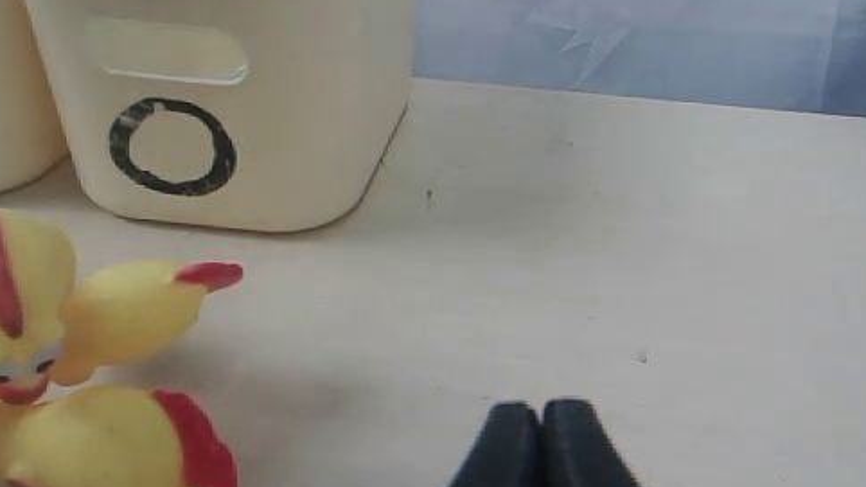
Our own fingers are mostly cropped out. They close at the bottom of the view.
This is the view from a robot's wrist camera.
### The gripper tips — how far from the small rubber chicken at pixel [115, 459]? (in centimetres)
22.9cm

